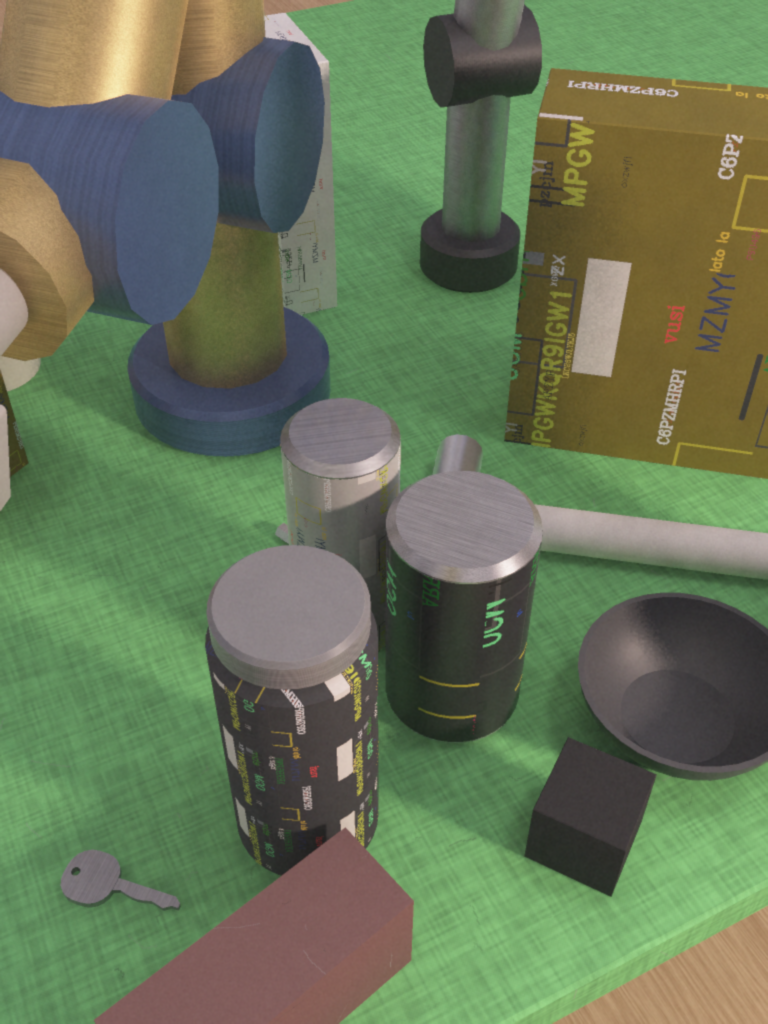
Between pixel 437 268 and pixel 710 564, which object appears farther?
pixel 437 268

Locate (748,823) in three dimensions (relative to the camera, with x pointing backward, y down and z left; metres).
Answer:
(-0.498, 0.140, -0.164)

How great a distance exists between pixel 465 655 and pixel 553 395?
0.227 meters

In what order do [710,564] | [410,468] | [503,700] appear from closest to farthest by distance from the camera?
[503,700] → [710,564] → [410,468]

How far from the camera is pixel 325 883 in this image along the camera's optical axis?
1.382 ft

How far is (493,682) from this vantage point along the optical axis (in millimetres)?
496

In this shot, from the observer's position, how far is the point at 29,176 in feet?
1.450

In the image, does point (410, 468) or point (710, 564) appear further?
point (410, 468)

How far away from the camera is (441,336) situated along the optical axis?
762mm

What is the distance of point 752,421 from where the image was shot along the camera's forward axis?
0.632 metres

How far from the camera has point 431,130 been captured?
0.982m

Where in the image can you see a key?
(106,883)

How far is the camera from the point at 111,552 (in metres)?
0.616

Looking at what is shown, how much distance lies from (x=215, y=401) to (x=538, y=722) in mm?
270

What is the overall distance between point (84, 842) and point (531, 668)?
229mm

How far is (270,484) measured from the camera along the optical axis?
656 mm

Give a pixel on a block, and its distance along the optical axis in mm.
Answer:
(588, 815), 456 mm

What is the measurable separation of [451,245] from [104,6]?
0.370 metres

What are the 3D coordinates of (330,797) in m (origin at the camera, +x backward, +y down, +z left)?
(-0.431, 0.111, 0.021)
